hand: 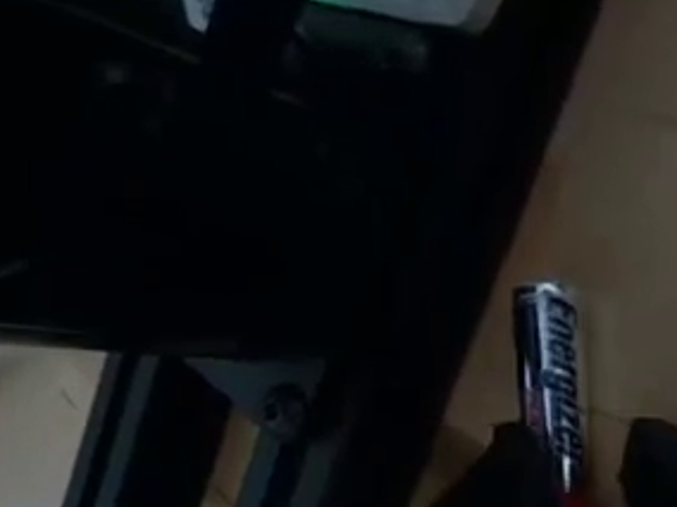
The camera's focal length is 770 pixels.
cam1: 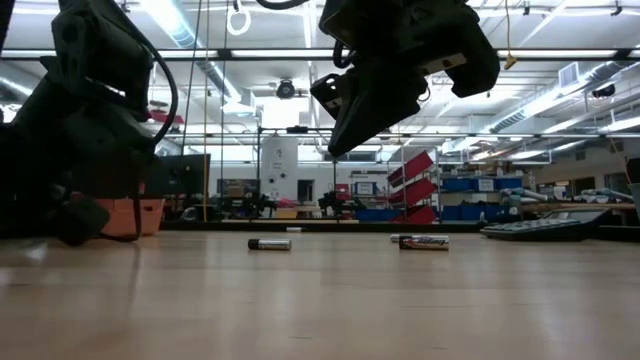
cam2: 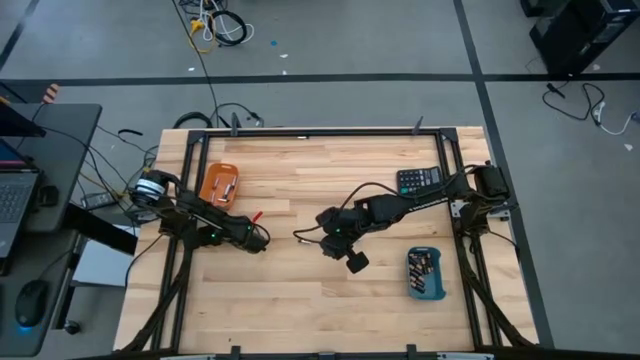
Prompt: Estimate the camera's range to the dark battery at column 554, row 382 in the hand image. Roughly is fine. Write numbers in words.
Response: Ten centimetres.

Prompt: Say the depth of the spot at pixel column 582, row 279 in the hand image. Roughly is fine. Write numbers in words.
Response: Eleven centimetres.

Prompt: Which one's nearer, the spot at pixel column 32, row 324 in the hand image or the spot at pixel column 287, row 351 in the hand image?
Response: The spot at pixel column 32, row 324 in the hand image.

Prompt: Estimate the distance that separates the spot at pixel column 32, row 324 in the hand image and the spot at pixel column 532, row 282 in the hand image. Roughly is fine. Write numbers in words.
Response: Seven centimetres.

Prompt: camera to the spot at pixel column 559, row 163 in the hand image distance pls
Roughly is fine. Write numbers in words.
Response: Eleven centimetres.

